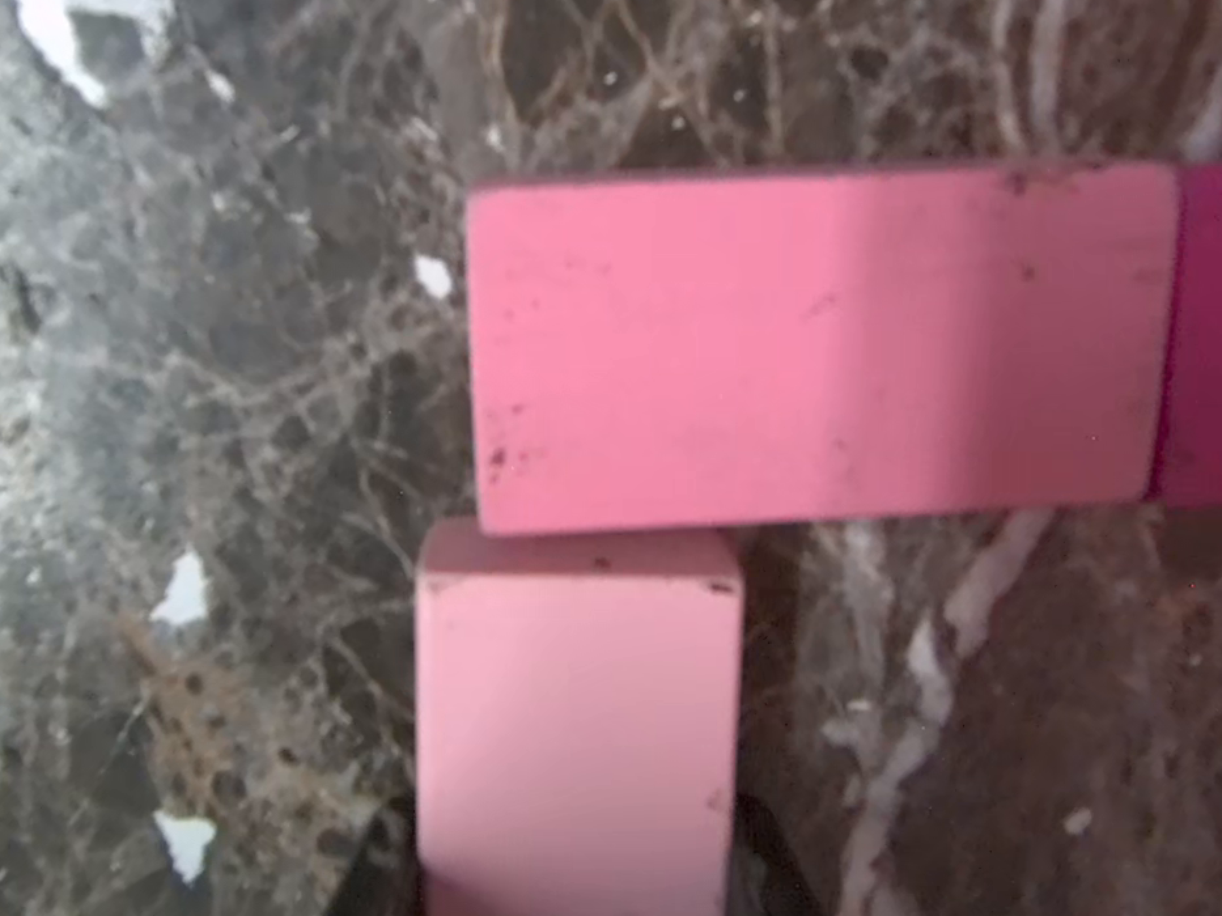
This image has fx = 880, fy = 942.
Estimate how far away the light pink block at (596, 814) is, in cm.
8.2
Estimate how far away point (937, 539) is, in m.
0.096
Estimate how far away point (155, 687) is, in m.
0.095
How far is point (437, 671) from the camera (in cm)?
7.9
